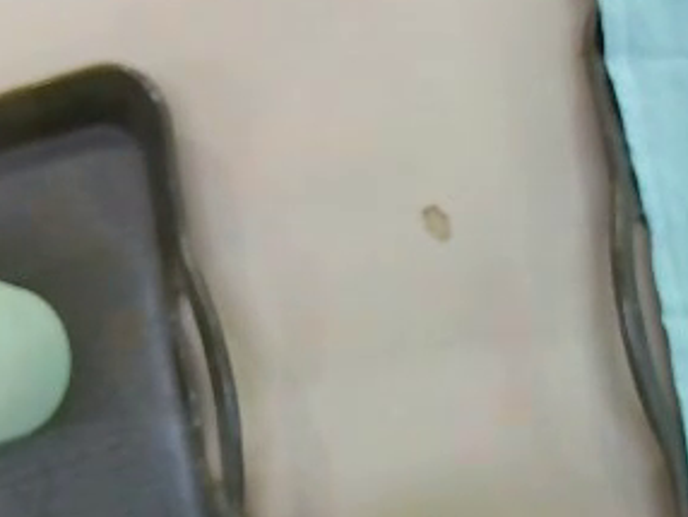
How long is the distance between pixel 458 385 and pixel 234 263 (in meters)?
0.107

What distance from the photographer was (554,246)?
0.363 m

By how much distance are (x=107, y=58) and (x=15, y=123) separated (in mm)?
49

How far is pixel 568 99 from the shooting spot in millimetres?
371

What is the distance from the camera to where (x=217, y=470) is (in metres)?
0.353

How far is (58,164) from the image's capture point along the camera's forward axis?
36.3cm

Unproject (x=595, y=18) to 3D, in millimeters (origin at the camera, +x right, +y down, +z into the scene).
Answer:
(110, -110, 371)

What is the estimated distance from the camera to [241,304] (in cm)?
36.3

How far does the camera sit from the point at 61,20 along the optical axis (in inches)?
14.69

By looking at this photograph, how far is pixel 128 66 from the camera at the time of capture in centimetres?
37.2

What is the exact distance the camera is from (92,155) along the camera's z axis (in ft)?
1.195

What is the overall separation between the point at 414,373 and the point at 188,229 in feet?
0.369

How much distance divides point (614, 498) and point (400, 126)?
0.602 ft

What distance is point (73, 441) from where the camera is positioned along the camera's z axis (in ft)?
1.149

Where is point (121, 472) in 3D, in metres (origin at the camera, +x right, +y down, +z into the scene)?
(-0.094, 0.087, 0.350)

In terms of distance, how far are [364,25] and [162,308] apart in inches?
5.90

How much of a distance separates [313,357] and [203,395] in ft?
0.162

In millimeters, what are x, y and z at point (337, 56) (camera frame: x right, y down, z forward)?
(-4, -88, 376)
